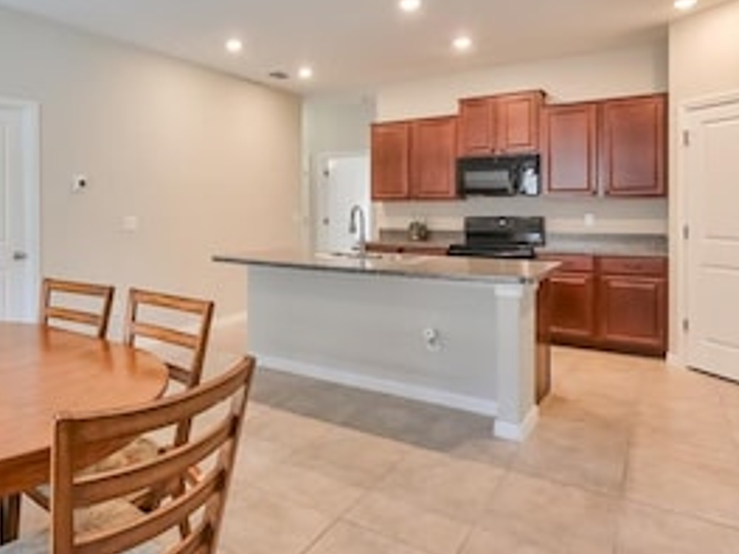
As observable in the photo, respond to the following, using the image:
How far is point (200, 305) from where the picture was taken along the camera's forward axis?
1979mm

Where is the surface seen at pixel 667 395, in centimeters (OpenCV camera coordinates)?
(174, 69, 449)

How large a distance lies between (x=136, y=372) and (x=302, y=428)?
184 cm

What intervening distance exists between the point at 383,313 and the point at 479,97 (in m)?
2.96

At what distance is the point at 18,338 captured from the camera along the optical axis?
6.38 ft

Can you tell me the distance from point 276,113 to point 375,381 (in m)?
3.81

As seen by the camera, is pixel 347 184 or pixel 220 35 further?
pixel 347 184

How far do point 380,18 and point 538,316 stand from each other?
2328 millimetres

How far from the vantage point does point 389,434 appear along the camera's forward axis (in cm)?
344

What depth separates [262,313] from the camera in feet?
14.7

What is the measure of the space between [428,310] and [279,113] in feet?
12.6

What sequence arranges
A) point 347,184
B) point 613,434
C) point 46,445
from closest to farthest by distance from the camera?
point 46,445 → point 613,434 → point 347,184

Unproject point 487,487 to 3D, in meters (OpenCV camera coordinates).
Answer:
(0.43, 0.90, 2.94)

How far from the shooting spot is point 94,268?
438cm

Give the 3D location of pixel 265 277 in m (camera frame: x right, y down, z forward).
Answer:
(-0.87, -0.02, 4.46)

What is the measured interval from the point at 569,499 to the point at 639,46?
4213 mm

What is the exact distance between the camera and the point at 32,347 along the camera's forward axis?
6.06ft

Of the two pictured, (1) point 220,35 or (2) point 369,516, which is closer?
(2) point 369,516

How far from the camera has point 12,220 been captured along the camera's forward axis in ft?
12.2

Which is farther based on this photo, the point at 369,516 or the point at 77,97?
the point at 77,97

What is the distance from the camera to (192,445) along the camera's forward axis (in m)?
1.13

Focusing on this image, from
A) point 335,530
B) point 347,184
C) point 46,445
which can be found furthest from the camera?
point 347,184

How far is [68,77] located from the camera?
399 cm
